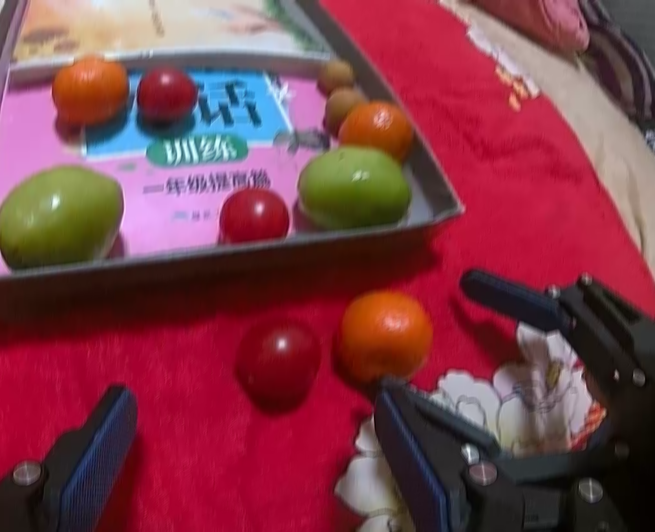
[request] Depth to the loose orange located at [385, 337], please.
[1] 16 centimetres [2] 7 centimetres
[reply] [1] 16 centimetres
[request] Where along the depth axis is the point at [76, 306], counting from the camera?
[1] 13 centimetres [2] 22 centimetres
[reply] [1] 13 centimetres
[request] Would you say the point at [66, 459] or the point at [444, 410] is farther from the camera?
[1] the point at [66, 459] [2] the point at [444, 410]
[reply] [2] the point at [444, 410]
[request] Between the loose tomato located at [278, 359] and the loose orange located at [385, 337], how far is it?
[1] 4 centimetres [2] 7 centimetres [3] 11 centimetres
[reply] [1] 4 centimetres
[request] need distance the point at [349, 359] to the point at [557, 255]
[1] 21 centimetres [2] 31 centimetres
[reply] [1] 21 centimetres
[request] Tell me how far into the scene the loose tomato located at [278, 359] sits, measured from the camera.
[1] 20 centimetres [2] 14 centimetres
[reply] [2] 14 centimetres
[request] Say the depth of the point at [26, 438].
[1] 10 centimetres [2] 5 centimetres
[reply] [1] 10 centimetres
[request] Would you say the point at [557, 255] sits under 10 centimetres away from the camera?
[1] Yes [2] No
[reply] [2] No
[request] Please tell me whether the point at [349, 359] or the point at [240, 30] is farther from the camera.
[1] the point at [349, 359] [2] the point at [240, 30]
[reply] [2] the point at [240, 30]
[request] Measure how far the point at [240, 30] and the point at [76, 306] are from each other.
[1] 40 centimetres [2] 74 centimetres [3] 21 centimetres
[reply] [3] 21 centimetres
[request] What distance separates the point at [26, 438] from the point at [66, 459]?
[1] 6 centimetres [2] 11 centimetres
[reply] [1] 6 centimetres
